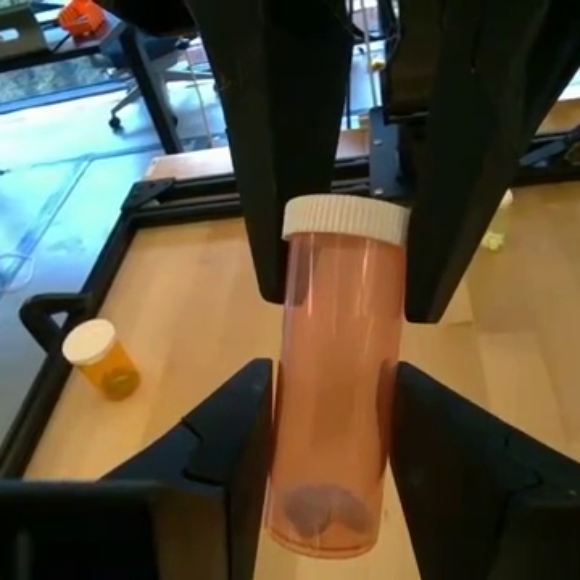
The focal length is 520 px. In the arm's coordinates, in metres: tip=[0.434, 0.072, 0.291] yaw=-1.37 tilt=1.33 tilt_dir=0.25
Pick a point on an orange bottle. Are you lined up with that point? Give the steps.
Orange bottle: at (102, 358)
Where the gripper would land, going straight down: (332, 386)
Gap right in the image ≈ -0.204 m
Gap up in the image ≈ 0.250 m
Image right, in the arm's axes = (cos(yaw), sin(yaw)) = (cos(-1.37), sin(-1.37)) = (0.199, -0.980)
Image up, in the arm's axes = (-sin(yaw), cos(yaw)) = (0.980, 0.199)
Move = gap right * image right + gap up * image up = -0.204 * (0.199, -0.980) + 0.250 * (0.980, 0.199) = (0.204, 0.250) m
Goal = tip + move = (0.434, 0.072) + (0.204, 0.250) = (0.638, 0.322) m
Length of the move = sqrt(0.204^2 + 0.250^2) = 0.323 m
Lined up (within 0.02 m)? 0.323 >= 0.02, so no
